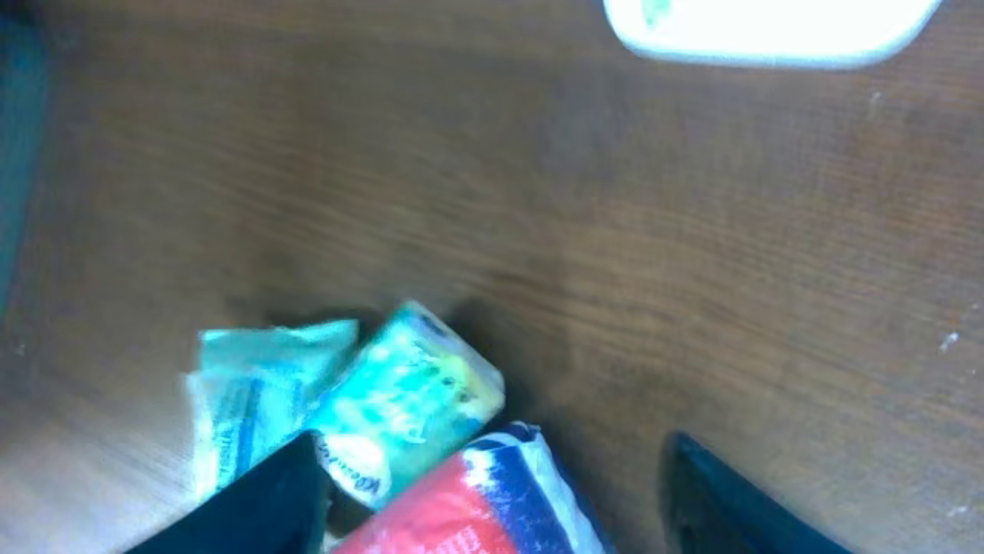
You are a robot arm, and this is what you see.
Tell me how much farther the gripper must advance to line up with the green wipes packet @ (418, 394). I need it in cm. Number only. 7.8
Operator check: the green wipes packet @ (418, 394) left or right of TCP? left
